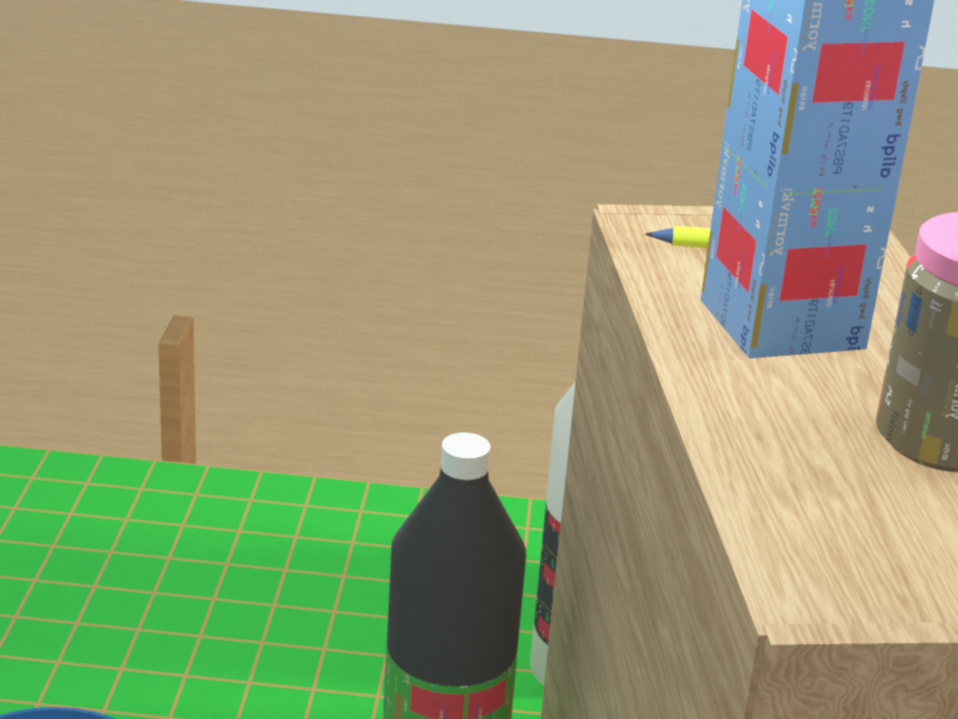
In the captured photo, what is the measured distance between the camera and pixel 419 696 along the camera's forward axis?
1.12 metres

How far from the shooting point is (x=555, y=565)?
1.31m

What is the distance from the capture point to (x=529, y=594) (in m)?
1.47

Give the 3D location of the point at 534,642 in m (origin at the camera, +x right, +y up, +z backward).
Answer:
(0.044, -0.224, -1.364)

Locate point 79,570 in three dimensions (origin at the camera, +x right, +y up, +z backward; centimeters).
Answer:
(-33.9, -17.9, -145.6)

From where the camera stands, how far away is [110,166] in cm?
436.5

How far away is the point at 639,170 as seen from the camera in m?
4.57

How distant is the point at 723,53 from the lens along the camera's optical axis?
17.996 ft

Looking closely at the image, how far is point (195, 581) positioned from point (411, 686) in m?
0.38

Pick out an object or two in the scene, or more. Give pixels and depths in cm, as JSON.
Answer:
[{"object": "bottle", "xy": [455, 596], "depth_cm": 107.9}]

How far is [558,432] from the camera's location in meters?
1.26

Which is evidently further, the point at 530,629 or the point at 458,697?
the point at 530,629

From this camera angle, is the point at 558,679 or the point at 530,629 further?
the point at 530,629

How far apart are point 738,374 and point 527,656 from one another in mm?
542

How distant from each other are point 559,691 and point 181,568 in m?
0.41

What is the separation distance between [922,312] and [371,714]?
0.66 m

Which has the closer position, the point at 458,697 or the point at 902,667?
the point at 902,667

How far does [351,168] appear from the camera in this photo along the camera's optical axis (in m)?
4.45
